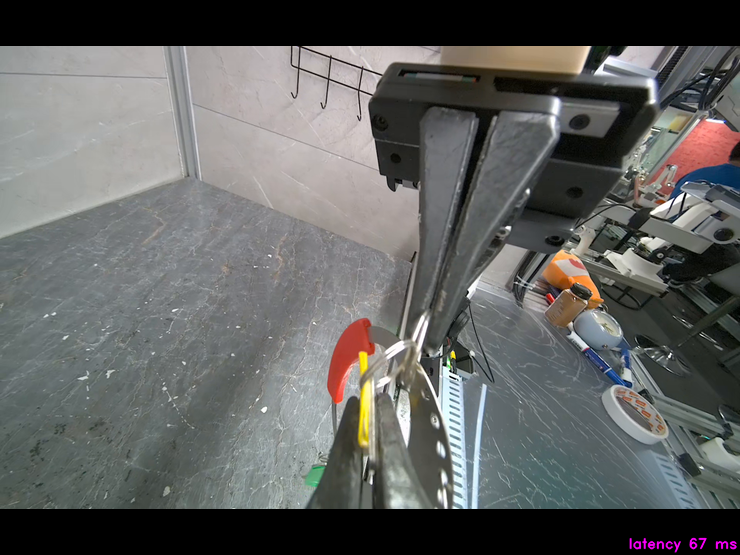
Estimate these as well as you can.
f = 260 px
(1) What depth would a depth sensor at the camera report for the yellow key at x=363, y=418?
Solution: about 0.077 meters
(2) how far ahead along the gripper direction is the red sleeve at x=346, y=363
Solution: about 0.046 meters
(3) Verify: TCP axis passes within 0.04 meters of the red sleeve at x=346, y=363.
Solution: yes
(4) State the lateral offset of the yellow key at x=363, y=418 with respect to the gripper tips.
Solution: left by 0.001 meters
